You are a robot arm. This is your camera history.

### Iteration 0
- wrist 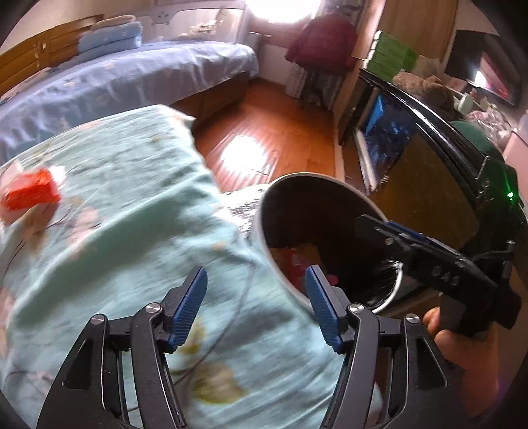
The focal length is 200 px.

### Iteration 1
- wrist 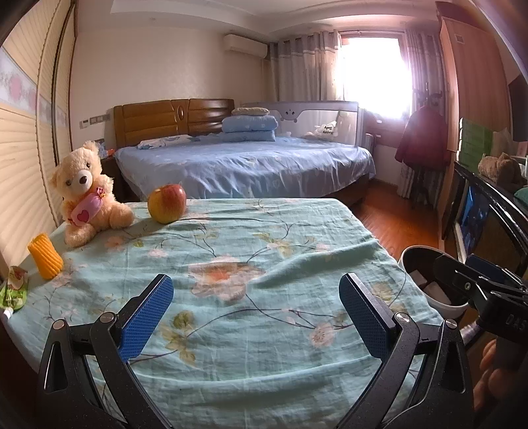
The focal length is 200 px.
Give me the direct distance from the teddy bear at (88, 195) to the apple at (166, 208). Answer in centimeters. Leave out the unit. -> 18.7
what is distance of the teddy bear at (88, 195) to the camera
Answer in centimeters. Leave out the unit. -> 32.3
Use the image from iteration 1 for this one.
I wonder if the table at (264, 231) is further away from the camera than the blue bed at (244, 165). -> no
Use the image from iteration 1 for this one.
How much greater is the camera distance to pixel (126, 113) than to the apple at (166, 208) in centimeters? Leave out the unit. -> 140.8
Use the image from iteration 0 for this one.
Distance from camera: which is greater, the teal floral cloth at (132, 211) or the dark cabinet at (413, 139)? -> dark cabinet
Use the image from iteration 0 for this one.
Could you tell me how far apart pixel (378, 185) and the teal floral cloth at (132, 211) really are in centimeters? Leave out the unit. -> 58.5
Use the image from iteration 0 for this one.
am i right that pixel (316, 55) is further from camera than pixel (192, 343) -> yes
